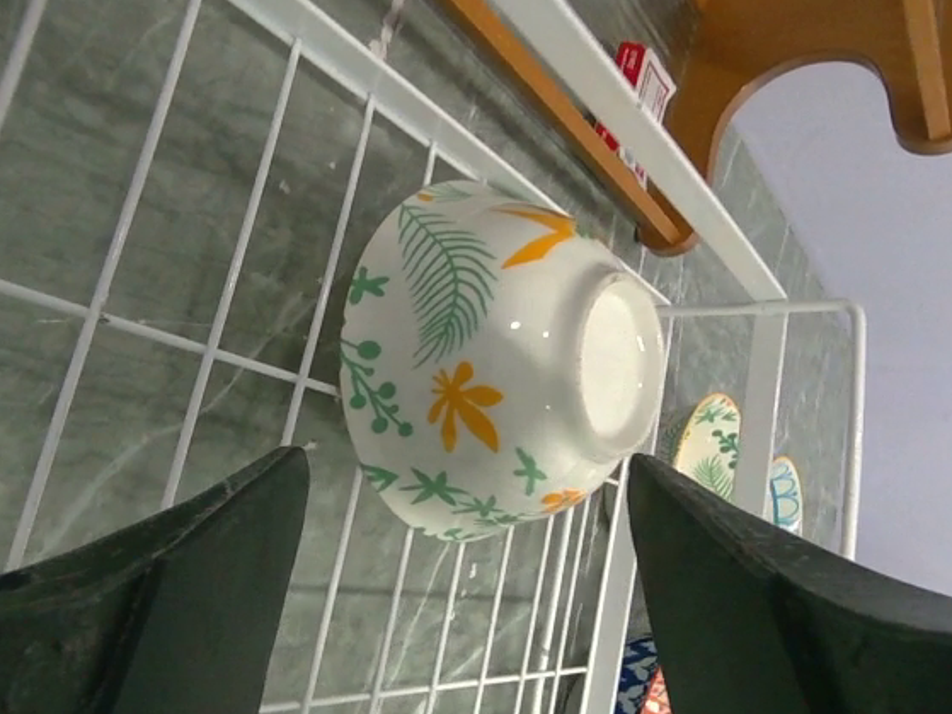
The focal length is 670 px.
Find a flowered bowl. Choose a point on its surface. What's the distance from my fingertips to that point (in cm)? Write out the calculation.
Where the fingertips would meet: pixel (477, 467), depth ~ 14.9 cm
Flowered bowl: pixel (501, 339), depth ~ 17.3 cm
Forward = object depth - fingertip depth = 17.3 - 14.9 = 2.4 cm
Right of the fingertips ~ 0.6 cm
Down from the fingertips ~ -3.0 cm
Straight-line distance = sqrt(forward**2 + right**2 + down**2) = sqrt(2.4**2 + 0.6**2 + (-3.0)**2) = 3.9 cm
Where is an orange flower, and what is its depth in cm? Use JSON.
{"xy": [460, 403], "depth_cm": 17.5}
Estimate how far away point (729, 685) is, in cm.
8.8
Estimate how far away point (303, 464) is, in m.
0.148
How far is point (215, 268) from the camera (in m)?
0.205
